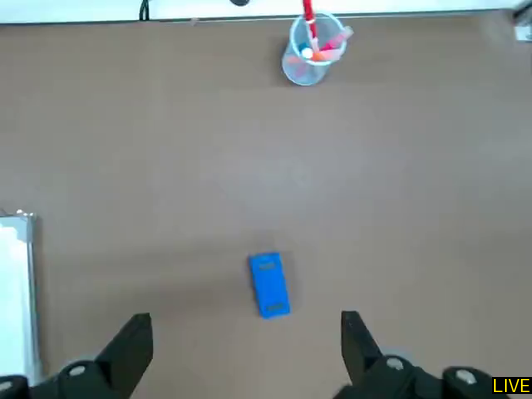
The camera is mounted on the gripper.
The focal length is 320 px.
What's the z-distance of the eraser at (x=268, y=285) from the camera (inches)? 21.9 inches
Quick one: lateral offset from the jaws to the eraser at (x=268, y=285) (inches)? 0.3 inches to the right
